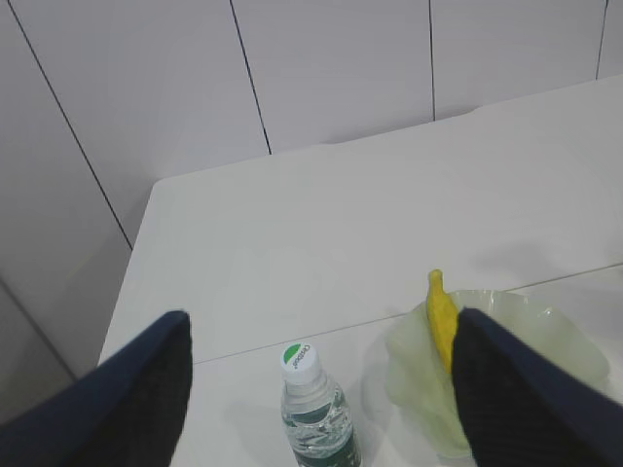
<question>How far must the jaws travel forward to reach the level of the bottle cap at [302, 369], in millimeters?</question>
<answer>210 millimeters</answer>
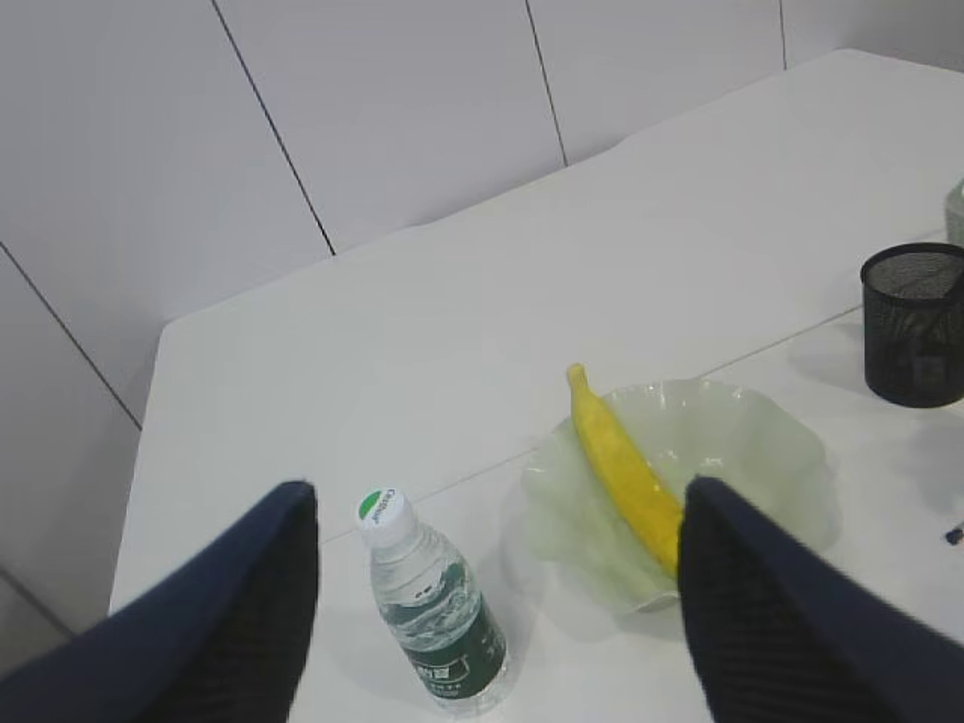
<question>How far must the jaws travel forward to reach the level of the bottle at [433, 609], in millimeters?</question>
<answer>242 millimeters</answer>
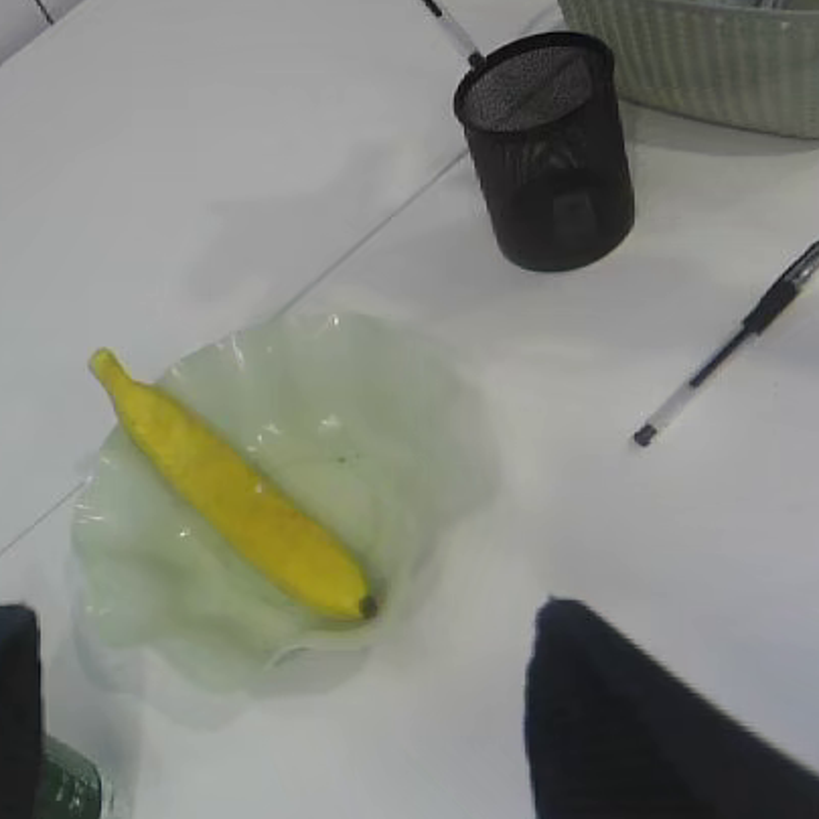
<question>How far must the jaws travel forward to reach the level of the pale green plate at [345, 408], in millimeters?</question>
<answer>426 millimeters</answer>
